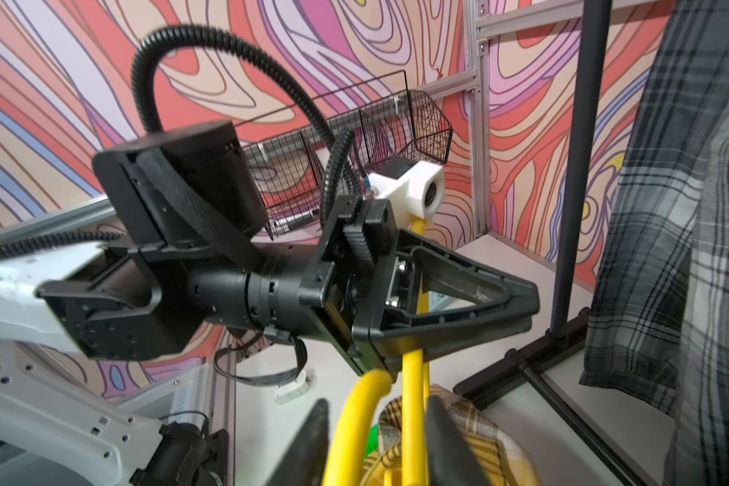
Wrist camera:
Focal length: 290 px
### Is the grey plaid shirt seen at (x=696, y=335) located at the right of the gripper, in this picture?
yes

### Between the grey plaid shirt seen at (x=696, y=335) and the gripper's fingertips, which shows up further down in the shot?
The gripper's fingertips are further down in the shot.

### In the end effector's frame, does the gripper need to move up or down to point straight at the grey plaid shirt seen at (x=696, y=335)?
It's down in the gripper's frame.

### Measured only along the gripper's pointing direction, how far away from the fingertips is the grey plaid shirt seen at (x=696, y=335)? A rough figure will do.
Still 7 cm.

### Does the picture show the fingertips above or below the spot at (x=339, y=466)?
In the picture, the fingertips are above the spot at (x=339, y=466).

